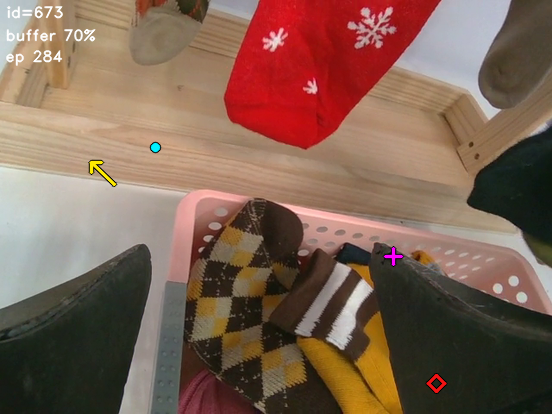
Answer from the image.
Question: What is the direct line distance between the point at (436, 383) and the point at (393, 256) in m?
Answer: 0.043 meters

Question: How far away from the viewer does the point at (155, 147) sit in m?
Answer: 0.283 meters

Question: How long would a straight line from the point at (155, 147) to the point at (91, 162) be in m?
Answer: 0.052 meters

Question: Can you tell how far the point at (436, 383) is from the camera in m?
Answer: 0.094 meters

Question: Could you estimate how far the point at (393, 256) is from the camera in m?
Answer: 0.127 meters

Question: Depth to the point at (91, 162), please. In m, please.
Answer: 0.284 meters

